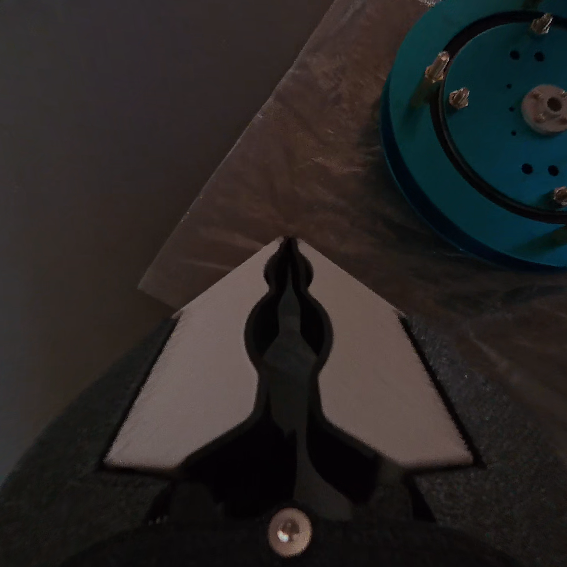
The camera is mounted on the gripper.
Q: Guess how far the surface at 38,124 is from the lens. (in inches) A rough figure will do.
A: 6 inches from the camera.
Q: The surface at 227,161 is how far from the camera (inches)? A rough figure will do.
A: 6 inches from the camera.
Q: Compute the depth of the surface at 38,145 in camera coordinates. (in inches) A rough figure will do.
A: It's 6 inches away.
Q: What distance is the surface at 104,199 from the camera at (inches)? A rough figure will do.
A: I'd say 6 inches.
